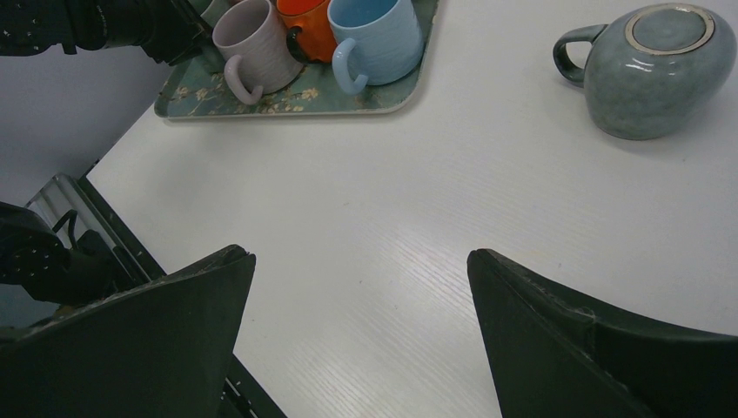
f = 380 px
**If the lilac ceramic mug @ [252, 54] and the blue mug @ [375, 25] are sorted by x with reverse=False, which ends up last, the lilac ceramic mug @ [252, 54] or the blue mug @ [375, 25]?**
the blue mug

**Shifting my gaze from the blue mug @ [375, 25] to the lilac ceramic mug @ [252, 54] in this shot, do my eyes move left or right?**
left

